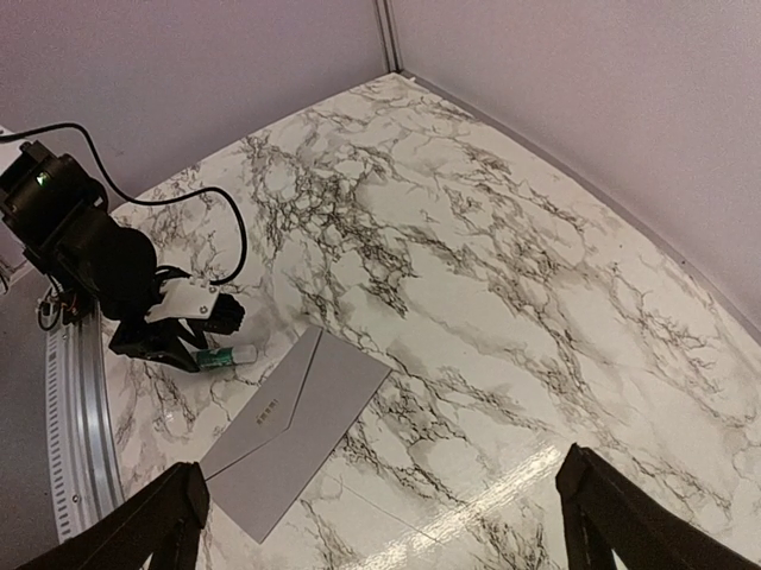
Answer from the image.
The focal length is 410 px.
[INFO] the green-and-white glue stick at pixel (x=236, y=355) camera range: 0.455 m
[INFO] required lateral move for the envelope at pixel (x=281, y=438): Left
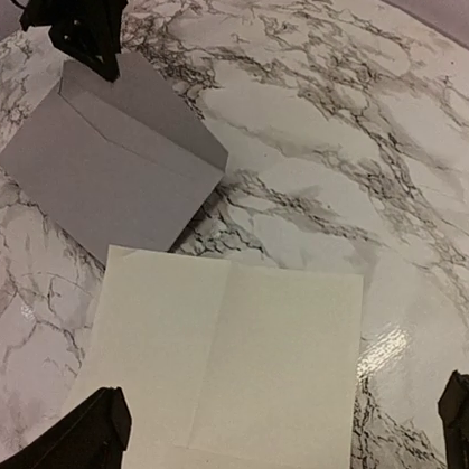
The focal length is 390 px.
[INFO] the grey envelope at pixel (x=118, y=160) camera range: 0.310 m
[INFO] required lateral move for the grey envelope at pixel (x=118, y=160): Left
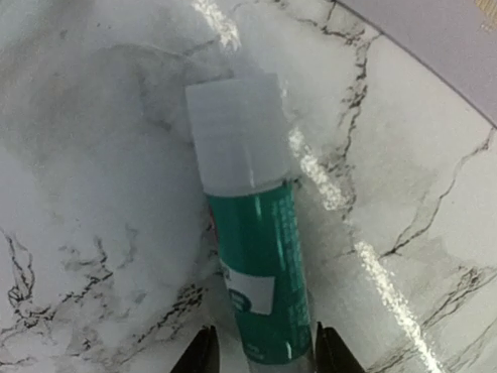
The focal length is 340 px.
[INFO] the green-and-white glue stick at pixel (x=239, y=125) camera range: 0.067 m
